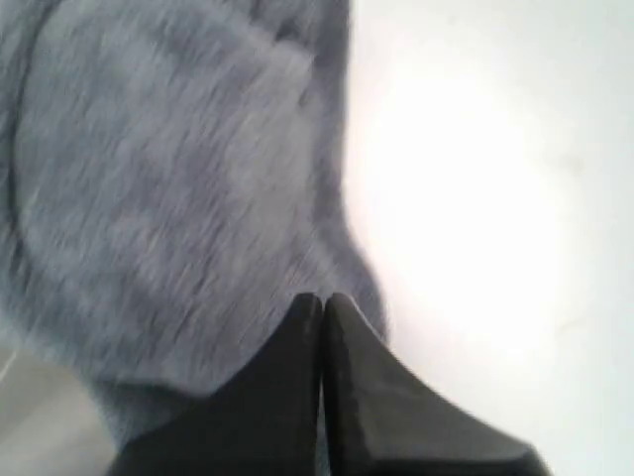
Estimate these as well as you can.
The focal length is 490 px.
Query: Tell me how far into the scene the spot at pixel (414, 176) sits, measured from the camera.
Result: 0.218 metres
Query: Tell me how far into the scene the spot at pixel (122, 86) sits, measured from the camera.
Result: 0.150 metres
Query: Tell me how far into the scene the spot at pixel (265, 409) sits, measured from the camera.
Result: 0.066 metres
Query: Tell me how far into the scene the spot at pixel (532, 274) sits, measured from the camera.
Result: 0.208 metres
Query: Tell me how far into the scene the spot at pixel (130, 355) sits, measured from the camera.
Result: 0.148 metres
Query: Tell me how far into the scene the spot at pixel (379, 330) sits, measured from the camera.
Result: 0.181 metres
